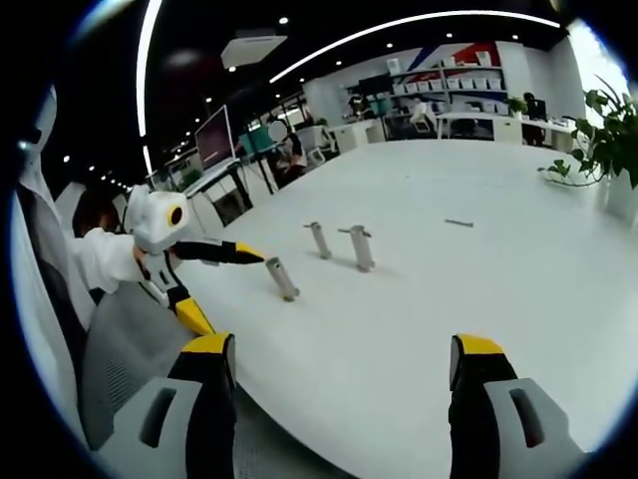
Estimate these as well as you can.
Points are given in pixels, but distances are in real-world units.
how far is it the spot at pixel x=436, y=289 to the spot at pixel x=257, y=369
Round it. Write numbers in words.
Twenty-three centimetres.

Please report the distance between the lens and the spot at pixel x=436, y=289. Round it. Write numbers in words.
Twenty-three centimetres.

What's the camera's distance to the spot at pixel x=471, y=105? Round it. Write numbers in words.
Three hundred thirteen centimetres.

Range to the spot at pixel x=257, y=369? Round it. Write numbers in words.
Twenty centimetres.

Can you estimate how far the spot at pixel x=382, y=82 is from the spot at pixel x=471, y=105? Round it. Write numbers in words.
Two hundred fifteen centimetres.

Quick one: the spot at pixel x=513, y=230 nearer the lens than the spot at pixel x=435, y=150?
Yes.

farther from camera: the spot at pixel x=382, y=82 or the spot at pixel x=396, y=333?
The spot at pixel x=382, y=82.

